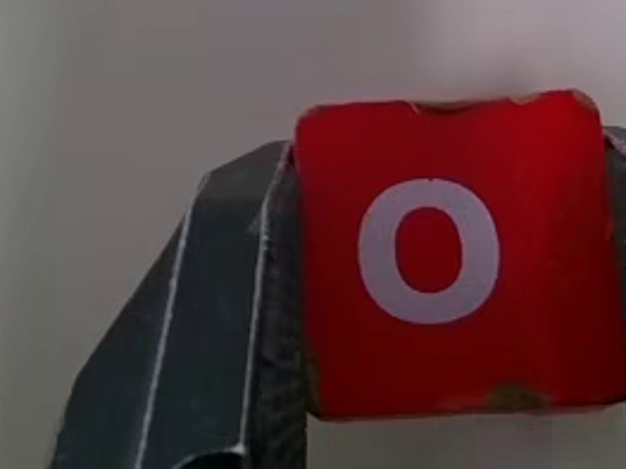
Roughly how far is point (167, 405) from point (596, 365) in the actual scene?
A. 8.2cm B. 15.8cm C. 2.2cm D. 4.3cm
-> D
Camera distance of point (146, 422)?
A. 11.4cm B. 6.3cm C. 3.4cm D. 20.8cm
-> B
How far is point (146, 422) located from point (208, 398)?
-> 0.4cm
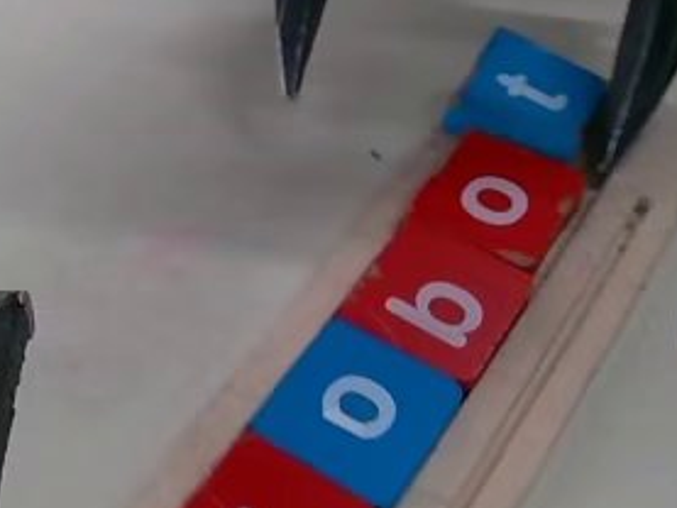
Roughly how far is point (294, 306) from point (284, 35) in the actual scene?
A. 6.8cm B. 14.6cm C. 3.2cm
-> A
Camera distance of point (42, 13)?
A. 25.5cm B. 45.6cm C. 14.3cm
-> A
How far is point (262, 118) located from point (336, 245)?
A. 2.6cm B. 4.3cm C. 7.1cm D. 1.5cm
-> B
